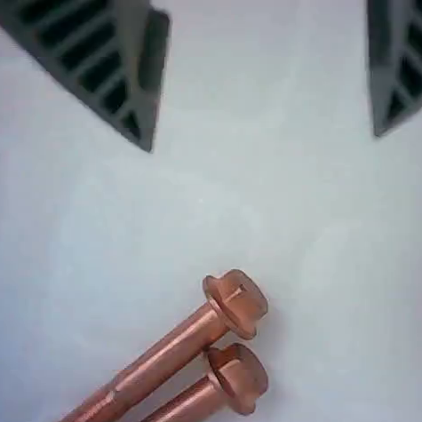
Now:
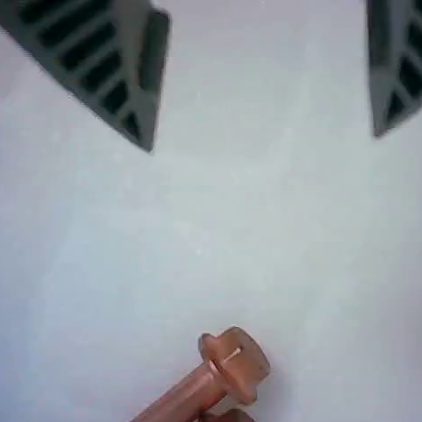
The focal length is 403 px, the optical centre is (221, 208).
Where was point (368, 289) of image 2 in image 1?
[360, 308]
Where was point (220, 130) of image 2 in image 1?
[220, 159]
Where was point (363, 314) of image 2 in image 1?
[356, 333]
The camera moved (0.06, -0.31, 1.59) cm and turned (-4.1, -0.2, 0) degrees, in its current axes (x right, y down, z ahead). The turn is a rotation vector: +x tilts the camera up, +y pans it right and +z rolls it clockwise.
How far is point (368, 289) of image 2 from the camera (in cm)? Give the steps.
Same point in image 1: (360, 308)
Lens distortion: small
With the camera's turn undone = (360, 308) rotated by (4.1, 0.2, 0) degrees = (359, 278)
Disparity in y = 278 - 289 = -11 px
Pixels from centre = 278 - 208 = 70 px
Depth = (focal length · move down - pixels from centre · move ahead) / disparity = (403 · (-0.31) - 70 · 1.59) / (-11) = (-124.93 - 111.3) / (-11) = -236.23 / (-11) = 21.5 cm
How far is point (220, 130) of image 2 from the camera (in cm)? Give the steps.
Same point in image 1: (220, 159)
Lens distortion: small
With the camera's turn undone = (220, 159) rotated by (4.1, 0.2, 0) degrees = (221, 129)
Disparity in x = 221 - 220 = 1 px, too small to triangulate
Depth ≈ 21.8 cm
